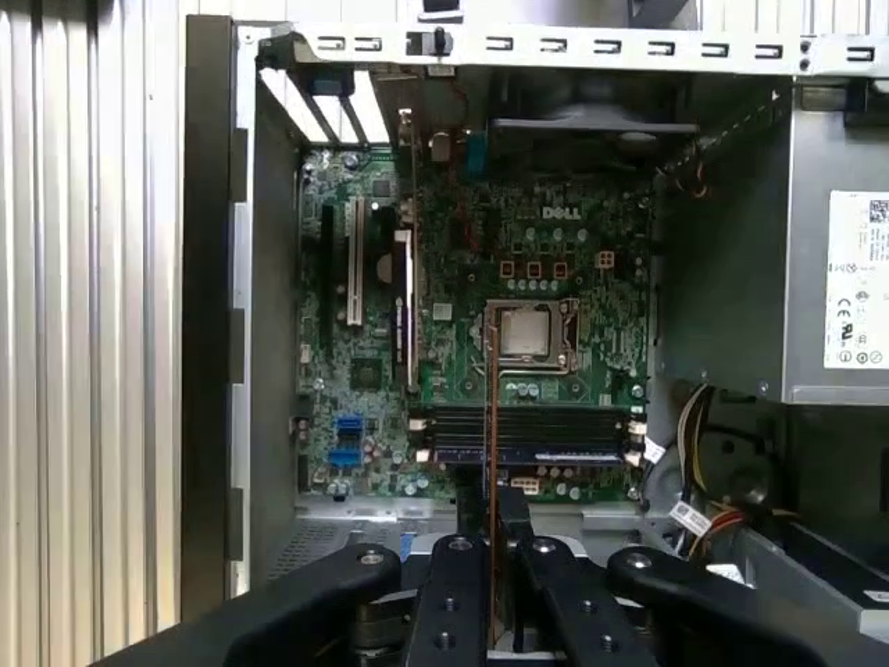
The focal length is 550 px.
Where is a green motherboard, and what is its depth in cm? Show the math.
Pixel: (547, 250)
Edges: (299, 321), (648, 334)
Size in the image = √((648 - 299)² + (334 - 321)²) = 349 px
Physical size ≈ 24.4 cm
Depth = focal length × physical size / size in the image = 550 × 24.4 / 349 = 38.5 cm
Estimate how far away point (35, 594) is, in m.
0.405
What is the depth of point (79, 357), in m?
0.398
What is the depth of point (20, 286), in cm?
39.7
